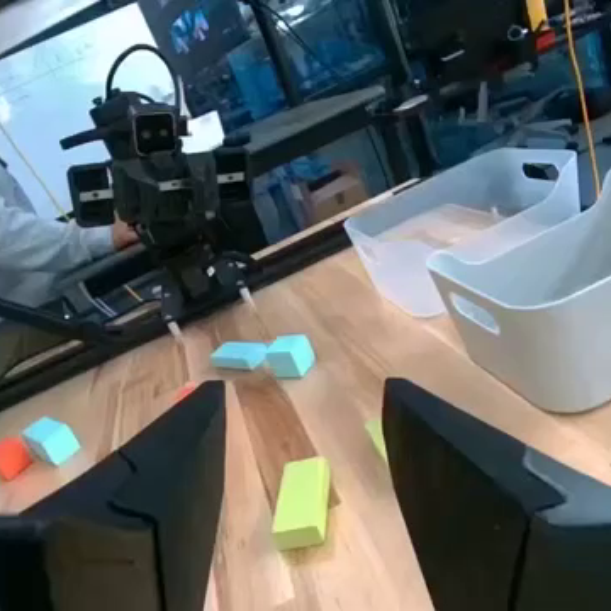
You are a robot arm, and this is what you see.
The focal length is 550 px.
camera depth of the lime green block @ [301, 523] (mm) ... 327
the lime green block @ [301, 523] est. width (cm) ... 3.2
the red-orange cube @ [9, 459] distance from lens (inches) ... 22.3
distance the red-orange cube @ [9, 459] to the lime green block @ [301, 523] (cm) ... 37.3
